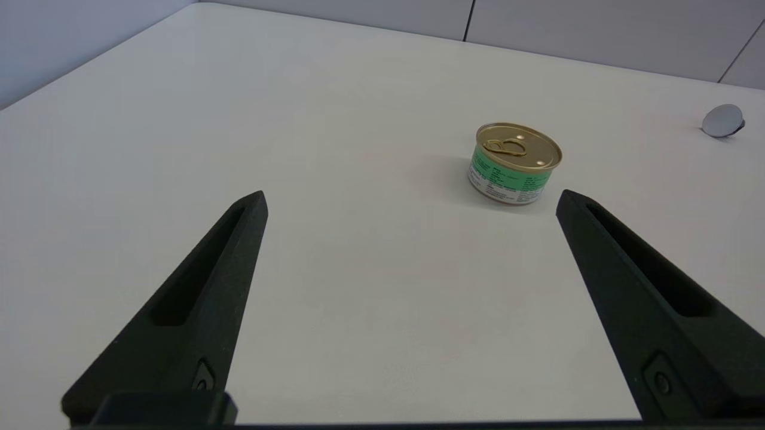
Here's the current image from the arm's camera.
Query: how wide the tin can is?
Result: 5.9cm
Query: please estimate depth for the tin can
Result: 28.4cm
